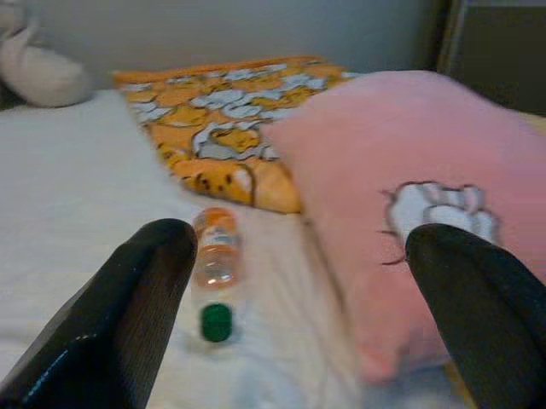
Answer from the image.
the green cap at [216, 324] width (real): 3 cm.
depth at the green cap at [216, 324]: 29 cm.
